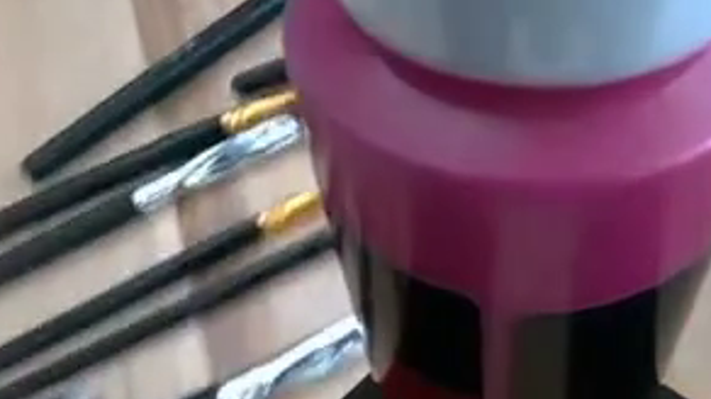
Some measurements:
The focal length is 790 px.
Depth check: which is nearer the camera, pixel <115, 324> or pixel <23, 57>?
Answer: pixel <115, 324>
Depth check: which is nearer the camera, pixel <186, 205> or pixel <84, 81>?
Answer: pixel <186, 205>
Depth check: which is nearer the camera, pixel <495, 363> or pixel <6, 332>?
Answer: pixel <495, 363>
